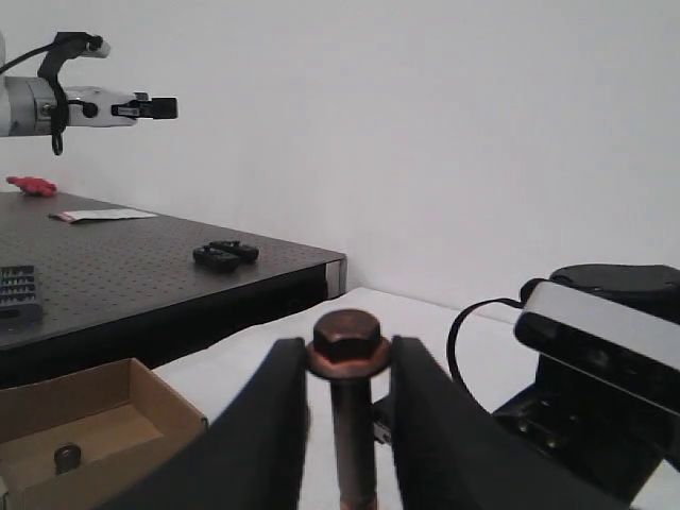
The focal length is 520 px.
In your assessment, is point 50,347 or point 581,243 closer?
point 50,347

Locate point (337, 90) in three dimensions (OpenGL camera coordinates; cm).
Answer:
(-0.6, 26.5, -98.4)

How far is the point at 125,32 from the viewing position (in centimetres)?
133.6

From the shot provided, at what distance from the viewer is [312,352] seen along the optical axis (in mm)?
115

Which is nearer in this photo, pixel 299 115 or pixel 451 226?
pixel 451 226

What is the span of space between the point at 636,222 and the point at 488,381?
1.022 feet

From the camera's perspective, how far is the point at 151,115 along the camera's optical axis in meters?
0.794

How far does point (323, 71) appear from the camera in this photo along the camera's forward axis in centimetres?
99.7

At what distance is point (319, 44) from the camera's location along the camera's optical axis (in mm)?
992

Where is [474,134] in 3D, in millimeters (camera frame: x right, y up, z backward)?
(213, 156, -839)

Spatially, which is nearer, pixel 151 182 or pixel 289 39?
pixel 289 39

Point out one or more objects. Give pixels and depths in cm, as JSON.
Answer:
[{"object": "copper bolt", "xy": [350, 426], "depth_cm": 11.8}]

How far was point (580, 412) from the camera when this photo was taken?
23.3 cm

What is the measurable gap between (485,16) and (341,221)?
43.6cm

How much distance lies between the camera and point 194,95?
123.0 centimetres

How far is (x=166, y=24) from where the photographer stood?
124.0 cm

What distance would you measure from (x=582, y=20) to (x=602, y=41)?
0.041 metres

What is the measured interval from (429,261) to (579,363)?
2.324ft
